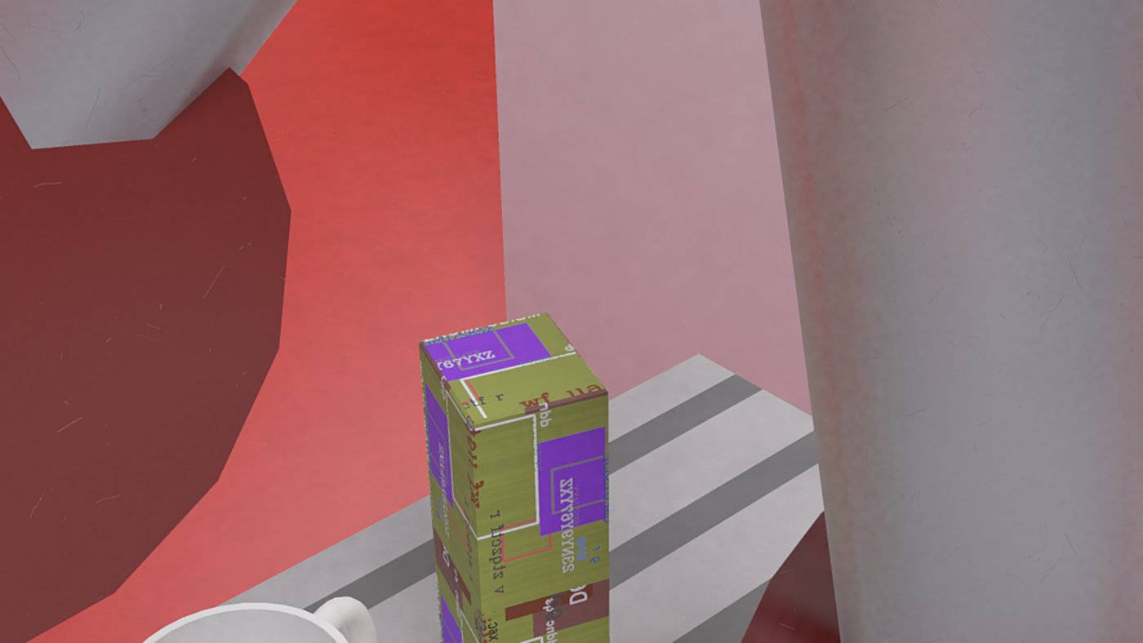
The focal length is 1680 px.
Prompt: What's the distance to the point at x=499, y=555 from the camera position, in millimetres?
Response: approx. 486 mm

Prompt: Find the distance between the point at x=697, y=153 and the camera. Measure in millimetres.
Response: approx. 1868 mm

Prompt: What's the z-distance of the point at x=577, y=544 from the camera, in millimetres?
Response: approx. 496 mm

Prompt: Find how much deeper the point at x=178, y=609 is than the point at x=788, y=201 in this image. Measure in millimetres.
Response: approx. 1603 mm

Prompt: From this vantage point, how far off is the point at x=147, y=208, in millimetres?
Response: approx. 227 mm

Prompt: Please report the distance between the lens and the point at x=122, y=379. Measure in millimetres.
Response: approx. 234 mm

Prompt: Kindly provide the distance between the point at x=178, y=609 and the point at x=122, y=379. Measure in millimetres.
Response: approx. 1747 mm

